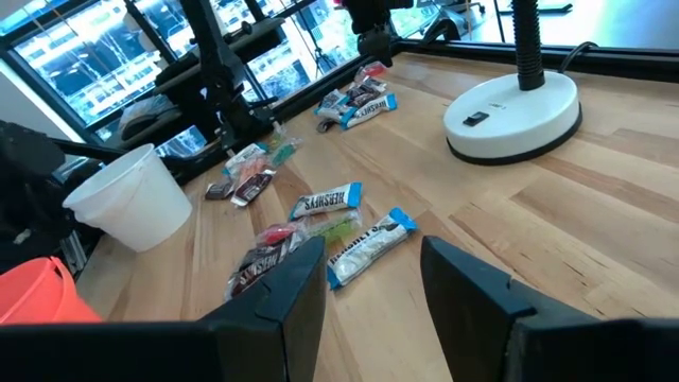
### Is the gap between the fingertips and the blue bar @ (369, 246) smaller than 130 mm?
no

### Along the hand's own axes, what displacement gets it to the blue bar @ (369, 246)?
11 mm to the right / 92 mm down / 164 mm forward

